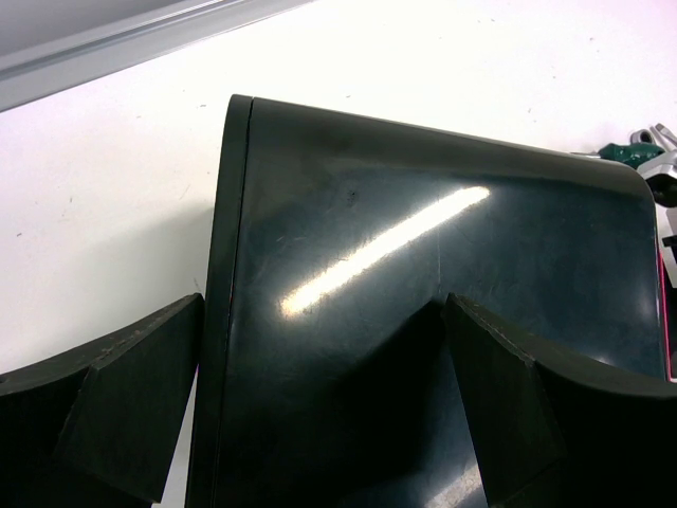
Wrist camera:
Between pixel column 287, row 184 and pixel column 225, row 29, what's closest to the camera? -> Pixel column 287, row 184
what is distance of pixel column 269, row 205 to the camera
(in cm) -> 13.8 cm
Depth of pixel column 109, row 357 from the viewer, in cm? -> 8.8 cm
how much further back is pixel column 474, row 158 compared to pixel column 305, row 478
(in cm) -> 3.5 cm
